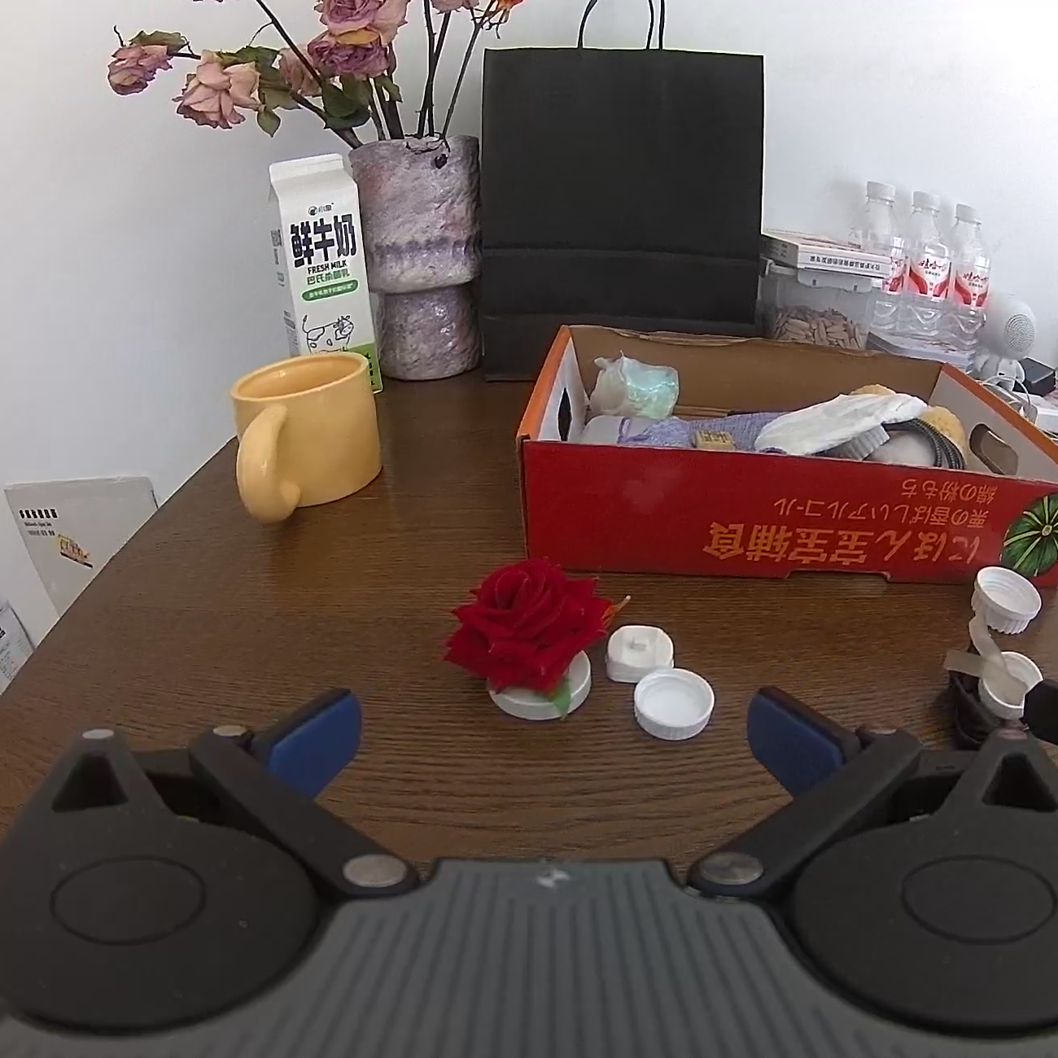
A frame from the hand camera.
The physical width of the red rose comes out to 4.5 cm.
The camera is separated from the cardboard box at (628, 509) by 27.9 cm.
For the red rose versus the smooth yellow mug, closer to the camera is the red rose.
